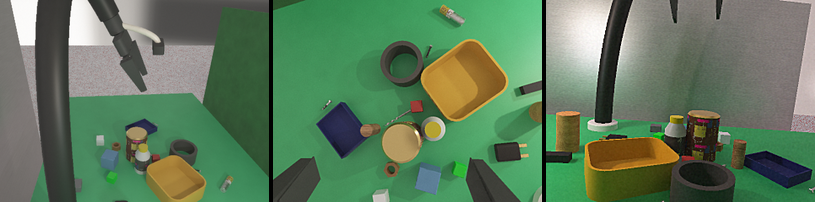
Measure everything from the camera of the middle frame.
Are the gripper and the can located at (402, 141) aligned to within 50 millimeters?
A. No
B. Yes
A. No

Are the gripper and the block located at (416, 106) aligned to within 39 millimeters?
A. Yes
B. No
B. No

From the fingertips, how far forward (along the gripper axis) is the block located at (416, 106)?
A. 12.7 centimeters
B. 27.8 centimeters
B. 27.8 centimeters

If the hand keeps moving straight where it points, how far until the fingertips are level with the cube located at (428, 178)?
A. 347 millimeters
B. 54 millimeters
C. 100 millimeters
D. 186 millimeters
D. 186 millimeters

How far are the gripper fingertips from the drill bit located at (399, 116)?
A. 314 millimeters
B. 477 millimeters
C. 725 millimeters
A. 314 millimeters

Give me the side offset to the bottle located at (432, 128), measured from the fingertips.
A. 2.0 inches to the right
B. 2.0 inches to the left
A. 2.0 inches to the right

